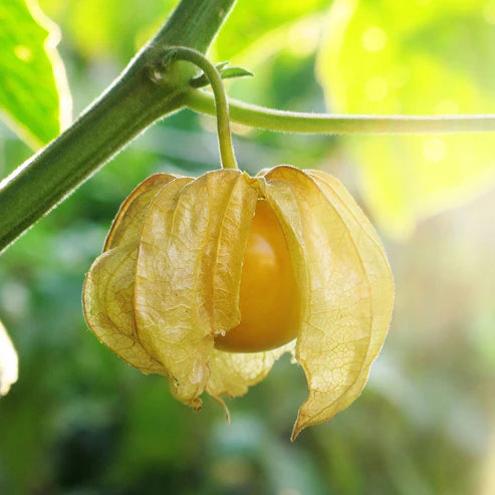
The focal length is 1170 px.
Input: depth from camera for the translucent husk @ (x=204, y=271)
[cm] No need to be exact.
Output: 15cm from the camera.
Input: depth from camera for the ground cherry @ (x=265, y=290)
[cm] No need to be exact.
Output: 15cm from the camera.
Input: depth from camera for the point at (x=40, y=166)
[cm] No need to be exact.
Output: 14cm from the camera.
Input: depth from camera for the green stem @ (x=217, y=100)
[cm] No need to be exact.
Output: 14cm from the camera.
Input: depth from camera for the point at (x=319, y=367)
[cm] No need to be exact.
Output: 15cm from the camera.
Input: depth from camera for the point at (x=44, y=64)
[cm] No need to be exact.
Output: 15cm from the camera.
